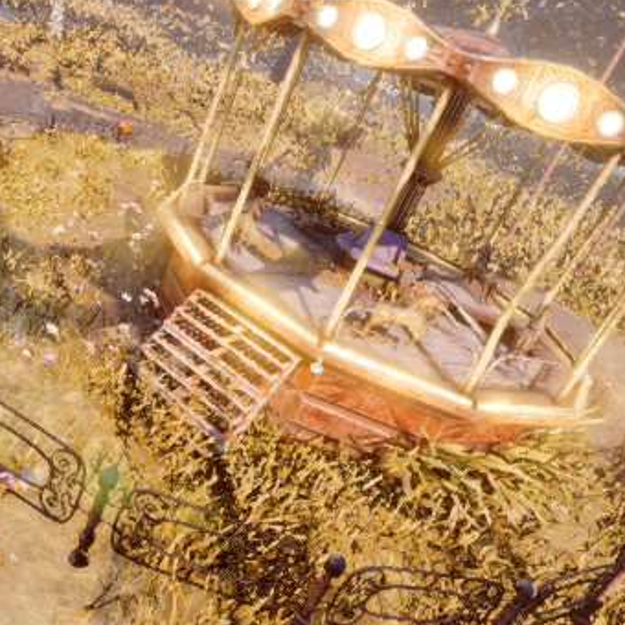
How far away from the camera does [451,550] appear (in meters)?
7.91

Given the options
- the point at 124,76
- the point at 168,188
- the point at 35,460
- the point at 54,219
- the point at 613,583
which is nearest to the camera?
the point at 35,460

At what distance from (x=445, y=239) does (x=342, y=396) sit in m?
12.2

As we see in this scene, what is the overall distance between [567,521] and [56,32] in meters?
27.4

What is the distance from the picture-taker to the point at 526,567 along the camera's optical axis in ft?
26.3

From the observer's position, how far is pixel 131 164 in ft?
43.8

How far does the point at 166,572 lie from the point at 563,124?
18.9 feet

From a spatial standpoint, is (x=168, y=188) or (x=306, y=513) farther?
(x=168, y=188)

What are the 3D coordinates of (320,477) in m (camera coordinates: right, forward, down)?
(0.04, 7.48, 2.02)

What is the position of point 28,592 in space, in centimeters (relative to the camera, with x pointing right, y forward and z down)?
(-231, 454, 226)

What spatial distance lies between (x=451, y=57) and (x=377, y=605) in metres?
5.80

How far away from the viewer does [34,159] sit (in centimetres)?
1192

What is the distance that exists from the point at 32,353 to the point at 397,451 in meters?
5.07

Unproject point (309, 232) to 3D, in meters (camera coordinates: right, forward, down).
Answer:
(-0.14, 12.29, -1.68)

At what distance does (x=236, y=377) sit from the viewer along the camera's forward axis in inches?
293

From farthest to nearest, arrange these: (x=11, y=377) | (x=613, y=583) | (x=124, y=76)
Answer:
1. (x=124, y=76)
2. (x=613, y=583)
3. (x=11, y=377)

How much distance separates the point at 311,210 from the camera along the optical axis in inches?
546

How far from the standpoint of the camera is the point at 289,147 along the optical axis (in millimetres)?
27573

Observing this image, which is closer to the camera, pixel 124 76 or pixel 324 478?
pixel 324 478

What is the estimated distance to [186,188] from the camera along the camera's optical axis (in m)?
9.35

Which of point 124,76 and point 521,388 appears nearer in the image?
point 521,388

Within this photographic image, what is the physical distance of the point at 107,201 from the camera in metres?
12.1

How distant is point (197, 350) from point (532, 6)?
6070 centimetres
